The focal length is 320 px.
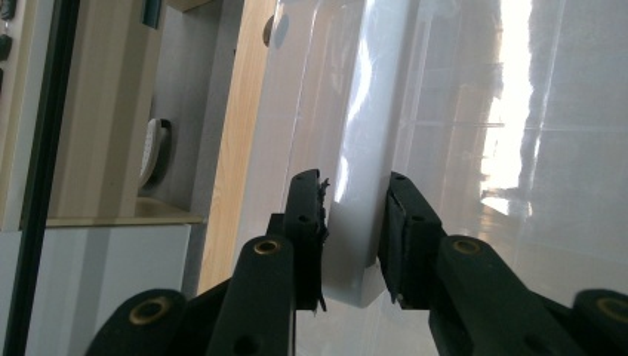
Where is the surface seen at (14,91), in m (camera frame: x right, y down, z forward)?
(-0.952, -0.273, 1.012)

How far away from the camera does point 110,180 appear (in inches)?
49.36

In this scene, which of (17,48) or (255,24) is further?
(17,48)

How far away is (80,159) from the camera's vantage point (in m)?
1.171

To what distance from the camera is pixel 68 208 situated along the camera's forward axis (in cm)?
116.3

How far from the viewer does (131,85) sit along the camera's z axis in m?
1.260

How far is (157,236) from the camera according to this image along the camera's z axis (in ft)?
4.563

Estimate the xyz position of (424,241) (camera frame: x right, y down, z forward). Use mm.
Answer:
(27, 16, 80)

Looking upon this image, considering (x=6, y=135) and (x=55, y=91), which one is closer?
(x=55, y=91)

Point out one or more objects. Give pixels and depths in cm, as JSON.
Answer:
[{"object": "raised white lid handle", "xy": [359, 184], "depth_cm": 9.9}]

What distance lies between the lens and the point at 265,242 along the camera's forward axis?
0.077 metres

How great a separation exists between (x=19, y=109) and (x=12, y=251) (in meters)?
0.457

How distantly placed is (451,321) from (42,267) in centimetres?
144.3

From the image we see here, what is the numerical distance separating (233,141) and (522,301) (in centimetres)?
46.7

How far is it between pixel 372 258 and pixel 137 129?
1.427 metres

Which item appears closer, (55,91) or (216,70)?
(55,91)

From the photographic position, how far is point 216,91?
1.599m

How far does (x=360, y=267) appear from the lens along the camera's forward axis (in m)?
0.097
